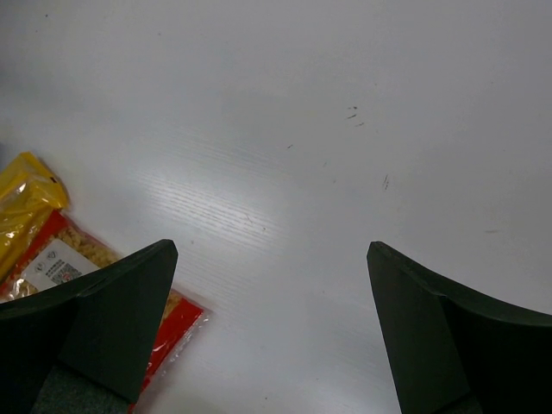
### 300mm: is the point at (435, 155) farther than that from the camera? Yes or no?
Yes

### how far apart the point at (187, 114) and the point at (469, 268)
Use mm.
374mm

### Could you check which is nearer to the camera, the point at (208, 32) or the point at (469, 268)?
The point at (469, 268)

